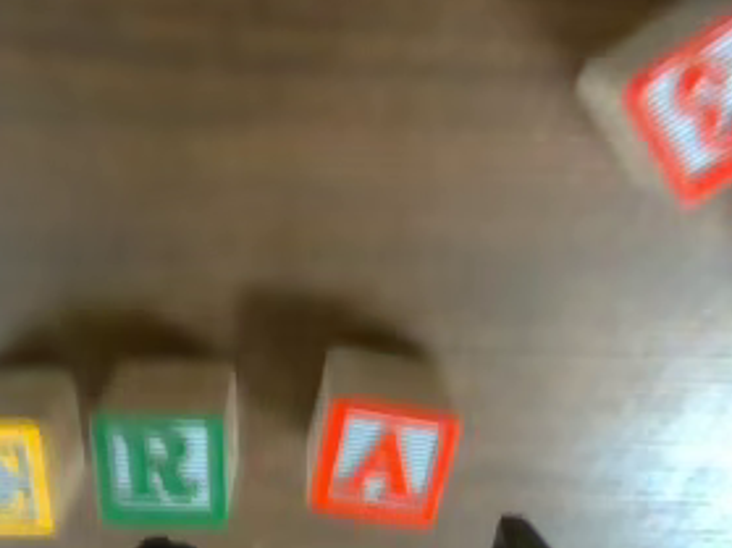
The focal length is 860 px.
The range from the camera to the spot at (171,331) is 21.8 centimetres.
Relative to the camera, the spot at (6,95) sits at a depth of 19.7 centimetres.
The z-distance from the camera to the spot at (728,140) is 17.7 centimetres.
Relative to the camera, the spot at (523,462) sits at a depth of 23.5 centimetres.
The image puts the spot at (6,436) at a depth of 19.1 centimetres.
